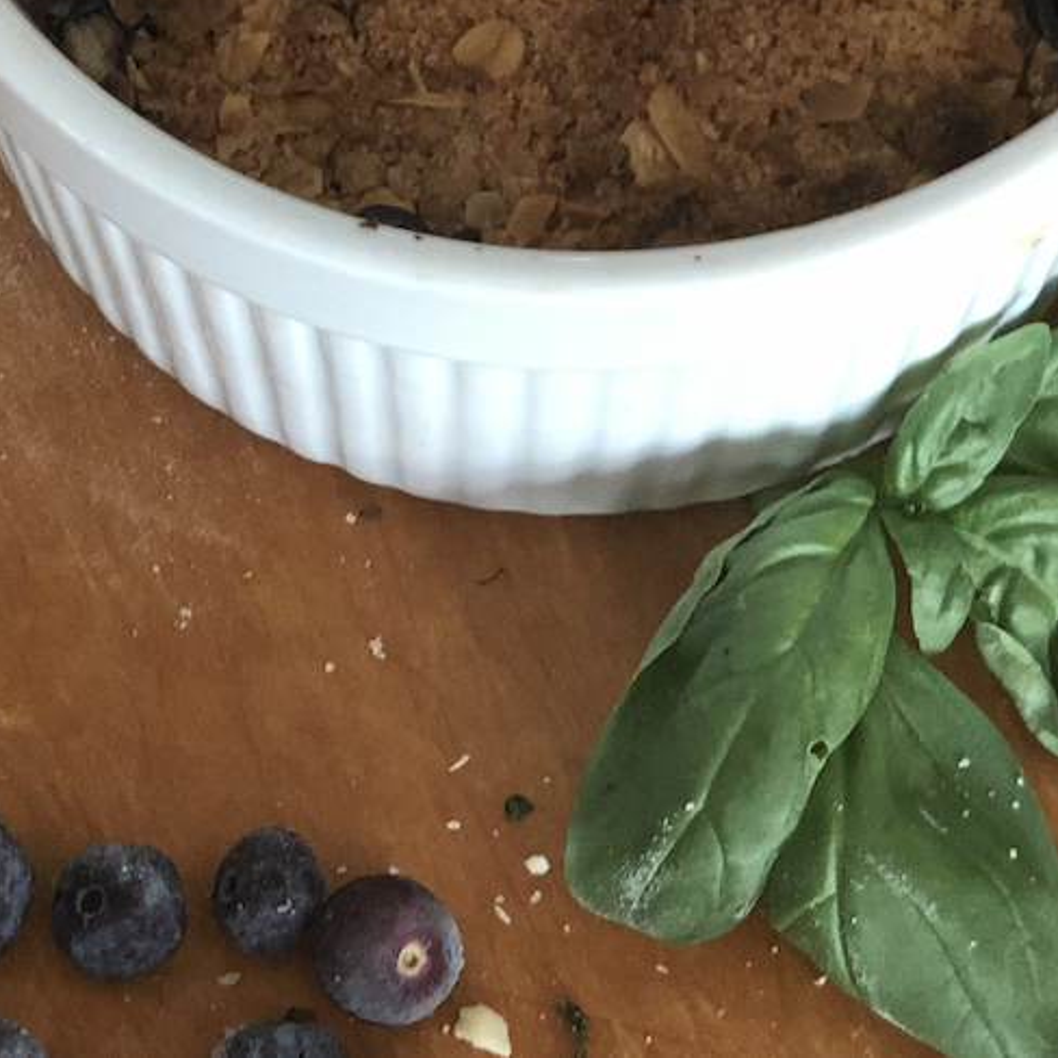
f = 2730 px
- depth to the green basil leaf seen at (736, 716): 24.9 centimeters.
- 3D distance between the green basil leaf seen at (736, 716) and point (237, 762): 5.1 centimeters.
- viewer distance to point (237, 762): 26.7 centimeters.
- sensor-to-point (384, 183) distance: 25.4 centimeters.
